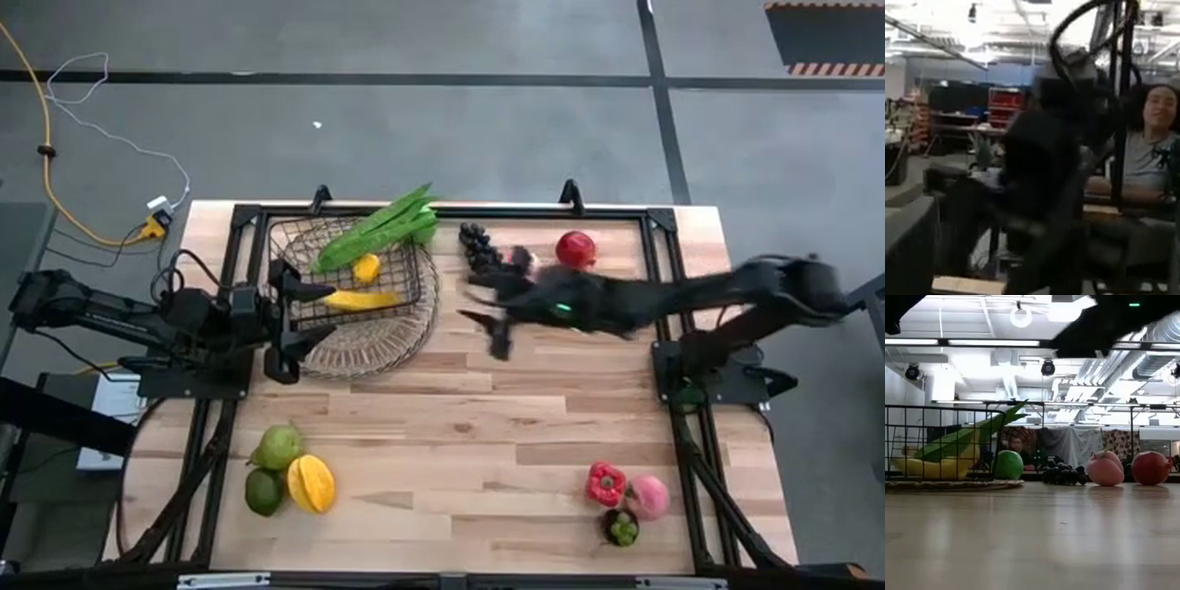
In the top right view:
(1) Give me the depth of the point at column 1151, row 182. Measure in m. Return JSON.
Solution: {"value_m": 1.78}
(2) By what amount is the point at column 945, row 66 deeper than the person @ column 1156, row 153 in m? Return JSON.
Solution: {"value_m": 3.92}
(3) I need to know which of the point at column 1024, row 213 and the point at column 949, row 137 is farther from the camera. Return JSON.
Solution: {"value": "point at column 949, row 137"}
(4) Please report the distance between the lens and the point at column 885, row 32. Measure in m. Return JSON.
Solution: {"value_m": 5.65}
(5) Compute the norm of the vector from the point at column 885, row 32 to the person @ column 1156, row 153. Measure in m. Return JSON.
Solution: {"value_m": 4.76}
(6) i need the depth for the point at column 992, row 88
Measure in m. Return JSON.
Solution: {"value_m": 5.67}
(7) How far away does the point at column 976, row 51 sit from the point where this was shot in m? Return JSON.
Solution: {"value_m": 5.63}
(8) What's the 3D distance the point at column 1024, row 213 to the point at column 992, row 88 in m? Return JSON.
Solution: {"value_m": 5.39}
